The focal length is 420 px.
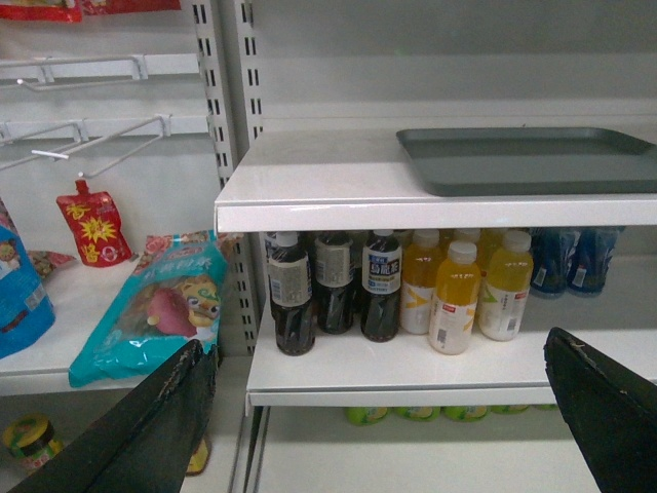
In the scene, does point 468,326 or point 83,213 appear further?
point 83,213

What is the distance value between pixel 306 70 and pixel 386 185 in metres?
0.34

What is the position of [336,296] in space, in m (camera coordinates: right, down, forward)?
(0.005, 0.072, 0.693)

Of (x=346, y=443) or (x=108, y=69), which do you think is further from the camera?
(x=346, y=443)

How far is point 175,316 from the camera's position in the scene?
0.62m

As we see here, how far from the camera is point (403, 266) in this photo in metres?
0.68

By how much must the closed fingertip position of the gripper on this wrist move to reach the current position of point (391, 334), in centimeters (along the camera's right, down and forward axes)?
(9.1, 11.8, 61.2)

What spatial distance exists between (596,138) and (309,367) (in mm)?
605

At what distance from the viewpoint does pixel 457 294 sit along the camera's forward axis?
62.3 cm

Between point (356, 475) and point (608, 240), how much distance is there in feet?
2.11

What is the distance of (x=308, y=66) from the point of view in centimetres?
73.1

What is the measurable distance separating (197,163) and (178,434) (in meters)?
0.80

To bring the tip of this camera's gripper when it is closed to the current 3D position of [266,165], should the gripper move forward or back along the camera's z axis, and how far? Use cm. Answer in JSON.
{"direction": "forward", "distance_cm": 49.9}

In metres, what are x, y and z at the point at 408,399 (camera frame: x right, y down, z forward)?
(0.114, 0.223, 0.628)

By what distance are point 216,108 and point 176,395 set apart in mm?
776

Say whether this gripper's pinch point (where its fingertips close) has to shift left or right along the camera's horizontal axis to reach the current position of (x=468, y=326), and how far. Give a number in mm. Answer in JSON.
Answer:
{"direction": "right", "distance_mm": 204}

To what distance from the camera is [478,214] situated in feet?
1.55

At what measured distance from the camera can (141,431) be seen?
7.1 cm

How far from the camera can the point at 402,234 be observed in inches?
26.50

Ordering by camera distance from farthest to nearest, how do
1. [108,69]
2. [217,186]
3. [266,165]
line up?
1. [217,186]
2. [108,69]
3. [266,165]

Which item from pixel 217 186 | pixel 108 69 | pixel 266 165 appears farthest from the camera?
pixel 217 186

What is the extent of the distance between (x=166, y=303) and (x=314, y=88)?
0.45 metres

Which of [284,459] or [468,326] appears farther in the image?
[284,459]

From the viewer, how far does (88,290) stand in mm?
776

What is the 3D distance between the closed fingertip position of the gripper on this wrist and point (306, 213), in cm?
38.3

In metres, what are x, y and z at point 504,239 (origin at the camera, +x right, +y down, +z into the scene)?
(0.267, -0.020, 0.642)

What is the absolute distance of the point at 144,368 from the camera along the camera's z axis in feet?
1.87
